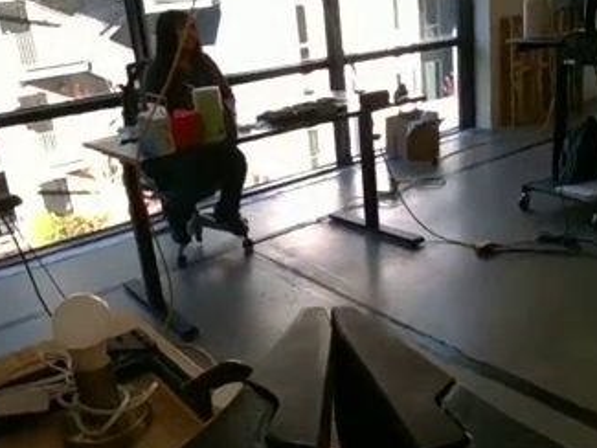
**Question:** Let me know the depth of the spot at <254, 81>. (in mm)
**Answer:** 4328 millimeters

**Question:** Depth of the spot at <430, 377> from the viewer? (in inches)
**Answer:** 3.0 inches

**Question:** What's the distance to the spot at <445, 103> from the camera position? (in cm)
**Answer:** 550.8 centimeters

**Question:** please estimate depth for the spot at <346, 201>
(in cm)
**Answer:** 407.5 centimeters

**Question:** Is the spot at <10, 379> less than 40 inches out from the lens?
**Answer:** yes

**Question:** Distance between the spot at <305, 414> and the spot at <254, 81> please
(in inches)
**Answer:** 173.4 inches

